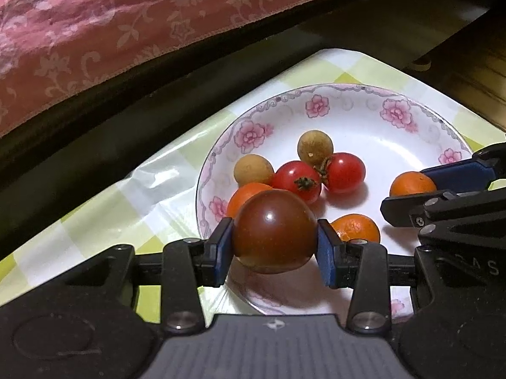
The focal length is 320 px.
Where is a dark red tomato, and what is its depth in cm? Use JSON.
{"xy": [297, 178], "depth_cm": 18.9}
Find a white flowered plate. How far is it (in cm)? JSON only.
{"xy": [396, 135], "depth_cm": 22.7}
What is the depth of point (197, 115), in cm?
26.8
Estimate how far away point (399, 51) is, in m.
0.432
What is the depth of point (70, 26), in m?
0.174
